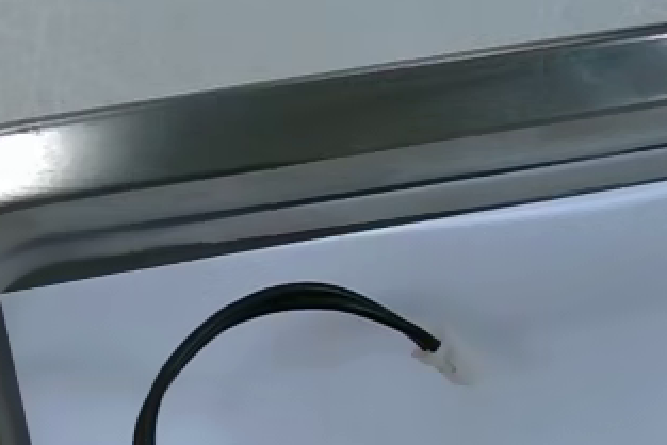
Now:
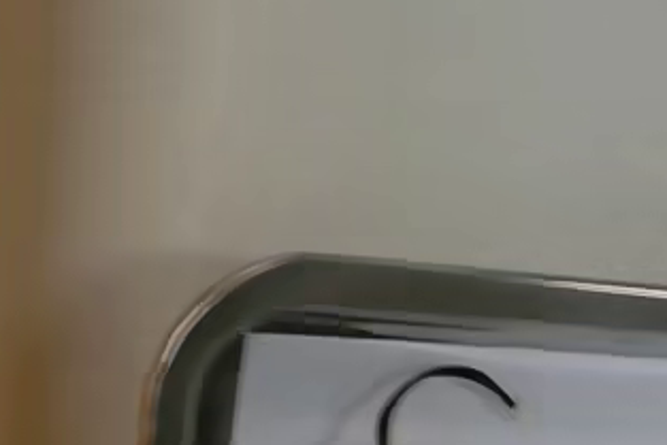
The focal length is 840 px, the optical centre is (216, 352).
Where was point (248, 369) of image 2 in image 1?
[27, 349]
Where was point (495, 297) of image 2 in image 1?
[338, 116]
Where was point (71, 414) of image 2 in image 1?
out of view
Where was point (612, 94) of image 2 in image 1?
out of view
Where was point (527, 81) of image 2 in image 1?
out of view
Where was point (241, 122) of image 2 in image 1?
out of view
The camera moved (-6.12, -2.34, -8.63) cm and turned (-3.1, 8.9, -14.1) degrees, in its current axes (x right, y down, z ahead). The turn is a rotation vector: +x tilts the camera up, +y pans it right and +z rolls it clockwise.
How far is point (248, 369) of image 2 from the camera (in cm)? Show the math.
Match in image 1: (27, 349)
Lens distortion: small
Without the rotation = (27, 349) rotated by (3.1, -8.9, 14.1) degrees = (-103, 238)
Shift in x = -103 − 248 = -351 px
Pixels from centre = -103 − 216 = -319 px
Depth = (focal length × move right − pixels from centre × move ahead) ÷ shift = (840 × (-6.12) − (-319) × (-8.63)) ÷ (-351) = (-5140.8 − 2752.97) ÷ (-351) = -7893.77 ÷ (-351) = 22.5 cm
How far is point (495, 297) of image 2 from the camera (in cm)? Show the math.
Match in image 1: (338, 116)
Lens distortion: small
Without the rotation = (338, 116) rotated by (3.1, -8.9, 14.1) degrees = (268, 92)
Shift in x = 268 − 495 = -227 px
Pixels from centre = 268 − 216 = 52 px
Depth = (focal length × move right − pixels from centre × move ahead) ÷ shift = (840 × (-6.12) − 52 × (-8.63)) ÷ (-227) = (-5140.8 − (-448.76)) ÷ (-227) = -4692.04 ÷ (-227) = 20.7 cm
